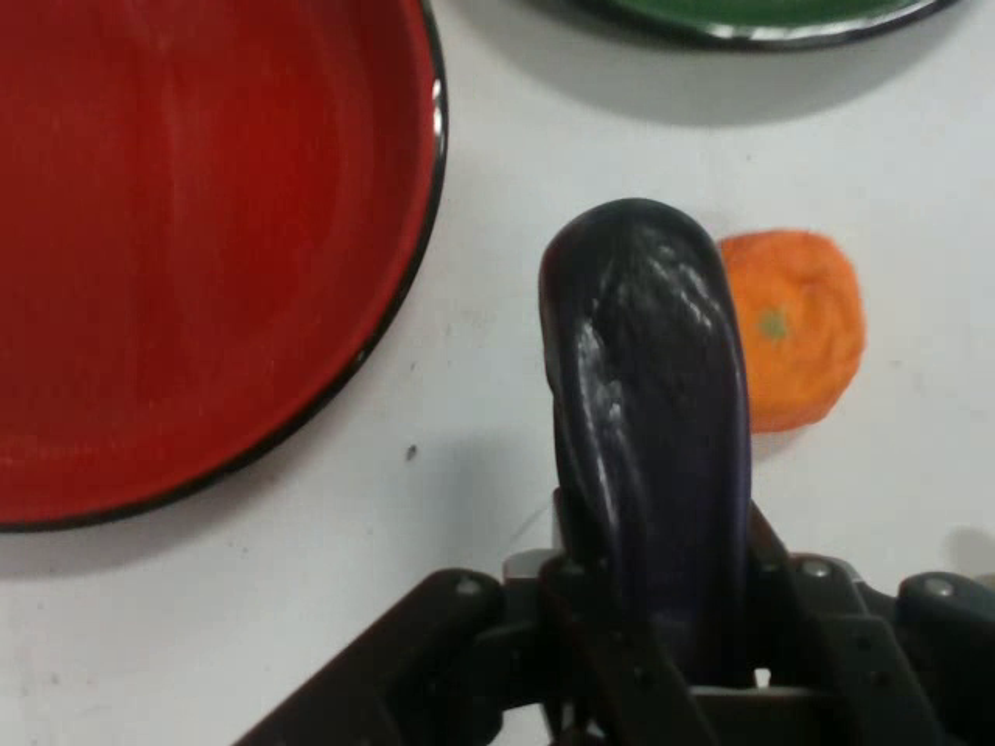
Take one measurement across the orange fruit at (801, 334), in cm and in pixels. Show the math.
True size ≈ 5.7 cm
Opposite edges: (783, 230), (817, 422)
Size in the image = √((817 - 783)² + (422 - 230)²) = 195 px
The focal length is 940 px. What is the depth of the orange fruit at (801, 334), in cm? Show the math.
Depth = focal length · true size / size in the image = 940 · 5.7 / 195 = 27.5 cm
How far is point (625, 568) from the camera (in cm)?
14.6
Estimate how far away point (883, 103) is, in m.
0.313
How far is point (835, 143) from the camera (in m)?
0.312
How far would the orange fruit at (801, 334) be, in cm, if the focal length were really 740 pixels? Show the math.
Depth = focal length · true size / size in the image = 740 · 5.7 / 195 = 21.6 cm
